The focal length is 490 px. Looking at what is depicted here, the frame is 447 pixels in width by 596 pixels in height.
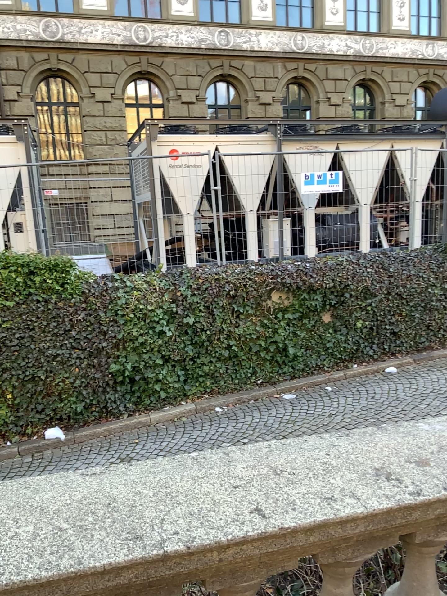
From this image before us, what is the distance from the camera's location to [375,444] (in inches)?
47.1

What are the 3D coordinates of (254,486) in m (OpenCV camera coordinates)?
(0.06, 0.40, 1.02)

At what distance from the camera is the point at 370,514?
99cm

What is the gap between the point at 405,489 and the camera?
1.02 metres

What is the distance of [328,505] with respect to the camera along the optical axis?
0.97 m

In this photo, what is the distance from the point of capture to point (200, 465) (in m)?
1.10

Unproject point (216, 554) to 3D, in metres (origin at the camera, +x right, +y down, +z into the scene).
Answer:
(-0.01, 0.49, 0.92)

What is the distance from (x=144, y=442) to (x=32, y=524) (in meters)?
0.39

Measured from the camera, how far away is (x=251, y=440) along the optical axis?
4.09ft

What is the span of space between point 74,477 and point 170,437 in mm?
295

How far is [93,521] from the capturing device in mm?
903

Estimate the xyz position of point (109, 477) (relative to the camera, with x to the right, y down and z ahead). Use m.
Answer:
(-0.24, 0.40, 1.05)

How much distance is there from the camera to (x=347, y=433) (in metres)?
1.27

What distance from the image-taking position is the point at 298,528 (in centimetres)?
95
